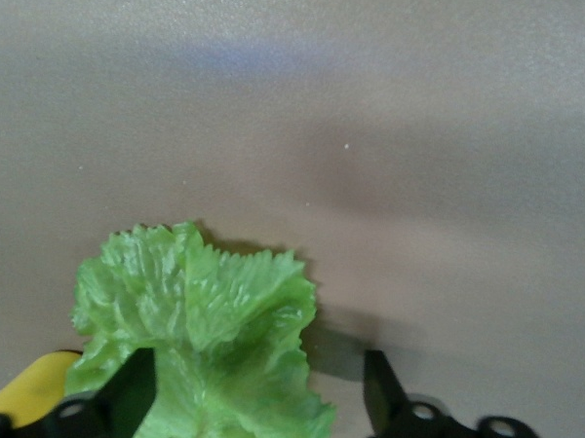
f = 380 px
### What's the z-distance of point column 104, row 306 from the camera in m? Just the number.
0.151

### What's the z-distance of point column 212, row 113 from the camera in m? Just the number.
0.128

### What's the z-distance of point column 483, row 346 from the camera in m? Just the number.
0.139

